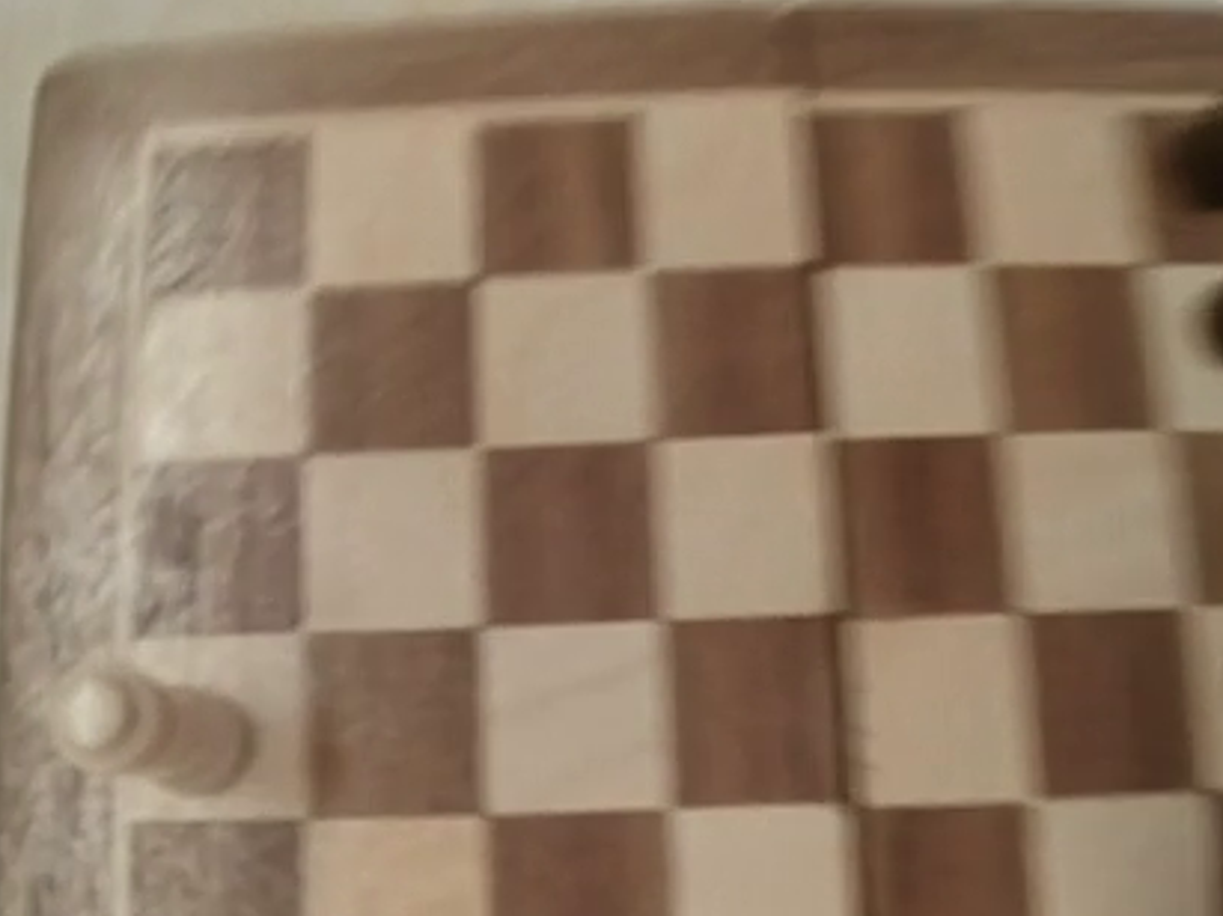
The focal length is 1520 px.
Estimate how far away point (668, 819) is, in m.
0.240
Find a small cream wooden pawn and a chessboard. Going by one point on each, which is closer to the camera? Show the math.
Small cream wooden pawn: pixel (117, 724), depth ~ 20.0 cm
Chessboard: pixel (694, 465), depth ~ 25.1 cm
Compare the depths: 20.0 < 25.1
Closer: small cream wooden pawn
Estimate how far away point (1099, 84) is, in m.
0.262
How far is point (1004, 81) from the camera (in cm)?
26.3
